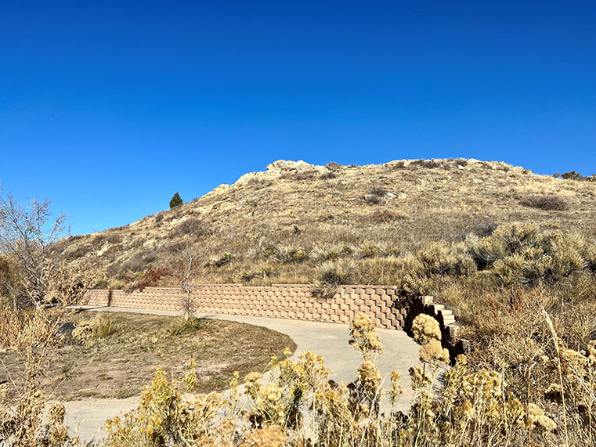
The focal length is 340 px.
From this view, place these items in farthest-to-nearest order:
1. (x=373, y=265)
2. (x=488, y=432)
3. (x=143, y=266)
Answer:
1. (x=143, y=266)
2. (x=373, y=265)
3. (x=488, y=432)

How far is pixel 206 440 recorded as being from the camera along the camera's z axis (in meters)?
1.51

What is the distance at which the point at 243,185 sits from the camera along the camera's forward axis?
46503mm

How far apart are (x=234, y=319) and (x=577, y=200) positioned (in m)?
26.6

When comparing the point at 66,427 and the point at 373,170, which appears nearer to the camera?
the point at 66,427

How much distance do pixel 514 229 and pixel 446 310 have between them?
5045mm

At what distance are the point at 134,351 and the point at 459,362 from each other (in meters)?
7.90

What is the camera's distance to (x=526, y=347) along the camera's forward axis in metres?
3.56

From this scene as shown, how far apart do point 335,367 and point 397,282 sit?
503 cm

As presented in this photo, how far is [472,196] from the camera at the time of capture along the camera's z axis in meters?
27.6

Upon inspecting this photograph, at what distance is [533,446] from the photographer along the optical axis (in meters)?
1.97

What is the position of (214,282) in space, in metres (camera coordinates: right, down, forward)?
(-3.82, 2.69, 15.66)

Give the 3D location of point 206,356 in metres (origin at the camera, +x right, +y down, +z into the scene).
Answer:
(-1.95, 2.83, 7.29)

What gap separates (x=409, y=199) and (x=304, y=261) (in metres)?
16.1

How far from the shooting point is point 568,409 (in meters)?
2.84

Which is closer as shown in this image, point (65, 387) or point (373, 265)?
point (65, 387)

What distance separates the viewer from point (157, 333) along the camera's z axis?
9924mm

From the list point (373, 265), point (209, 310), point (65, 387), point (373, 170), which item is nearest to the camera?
point (65, 387)

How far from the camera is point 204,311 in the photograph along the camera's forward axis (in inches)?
584

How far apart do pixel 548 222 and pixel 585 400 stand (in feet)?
55.7

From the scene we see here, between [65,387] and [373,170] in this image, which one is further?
[373,170]

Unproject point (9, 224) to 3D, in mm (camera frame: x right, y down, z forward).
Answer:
(-10052, 31, 11959)

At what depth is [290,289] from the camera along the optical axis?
12099 mm
